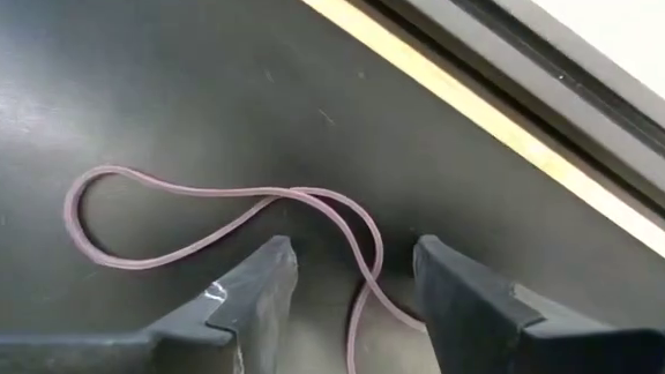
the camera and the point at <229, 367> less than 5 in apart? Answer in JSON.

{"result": true}

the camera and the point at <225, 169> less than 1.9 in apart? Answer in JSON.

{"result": false}

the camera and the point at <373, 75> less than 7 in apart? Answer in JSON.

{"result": true}

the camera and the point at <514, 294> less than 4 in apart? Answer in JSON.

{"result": true}

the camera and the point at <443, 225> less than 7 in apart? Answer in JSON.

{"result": true}

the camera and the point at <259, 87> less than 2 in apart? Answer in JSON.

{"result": false}

